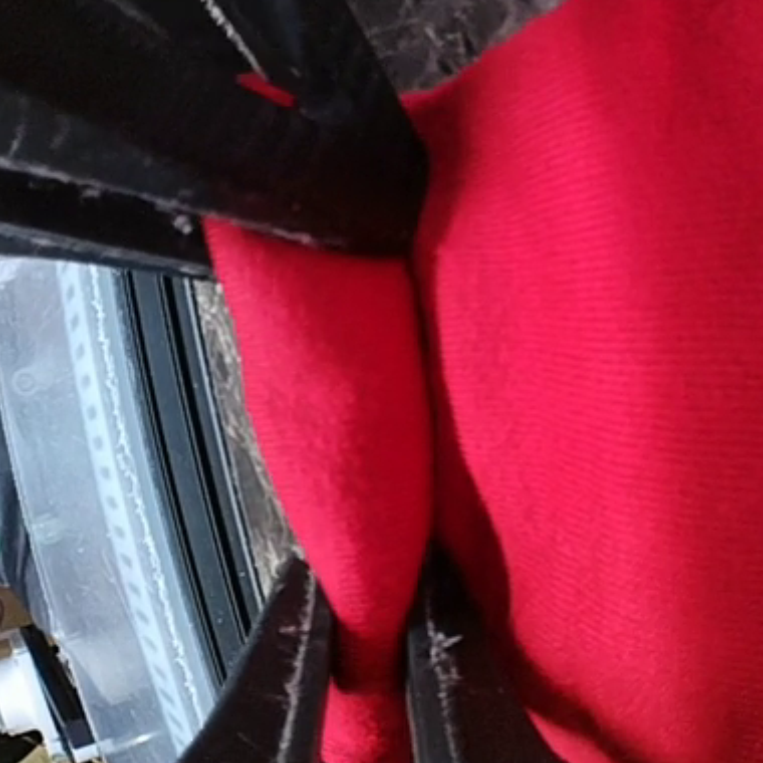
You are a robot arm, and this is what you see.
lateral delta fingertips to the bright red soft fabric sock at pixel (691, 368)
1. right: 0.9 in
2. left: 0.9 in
1.
